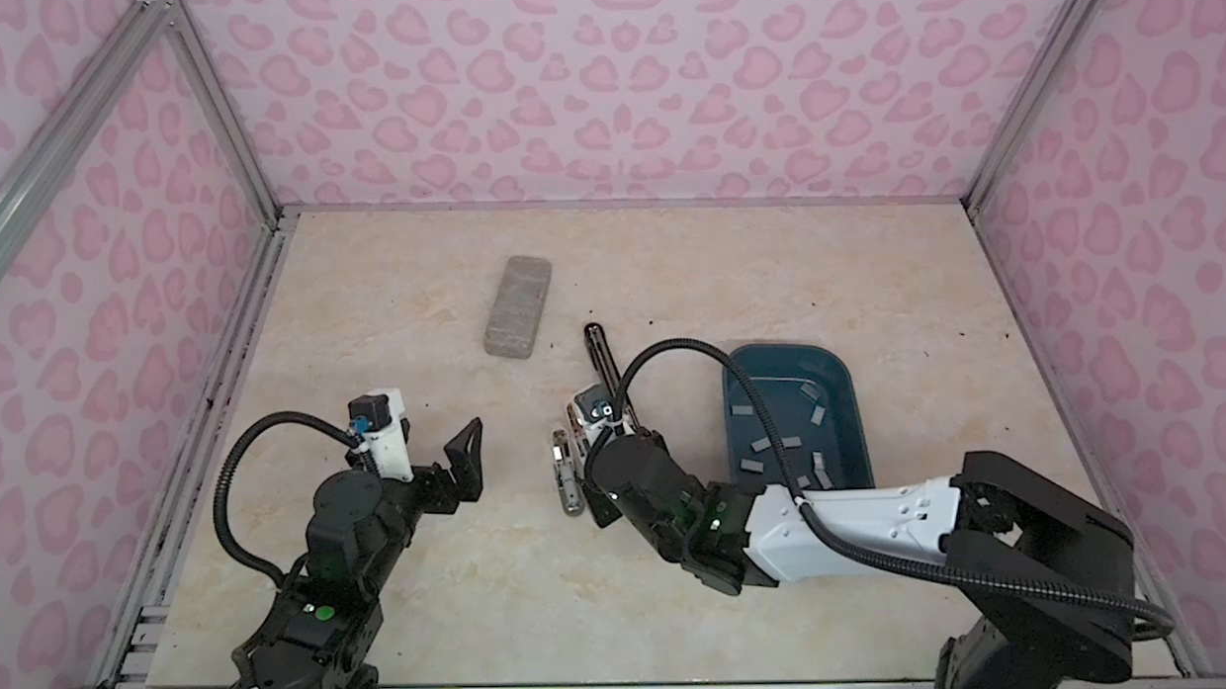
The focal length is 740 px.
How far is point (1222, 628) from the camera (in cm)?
81.4
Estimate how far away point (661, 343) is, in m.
0.696
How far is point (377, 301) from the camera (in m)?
1.119
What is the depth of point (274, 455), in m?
0.956
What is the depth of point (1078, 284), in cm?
103.8
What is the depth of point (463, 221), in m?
1.221
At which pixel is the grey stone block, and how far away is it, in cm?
(515, 323), 104.6 cm
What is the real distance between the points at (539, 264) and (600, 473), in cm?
50.9
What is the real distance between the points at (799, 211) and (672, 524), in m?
0.724
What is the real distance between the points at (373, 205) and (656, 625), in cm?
80.5
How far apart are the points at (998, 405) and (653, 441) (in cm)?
53.6
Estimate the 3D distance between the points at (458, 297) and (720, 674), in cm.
61.5
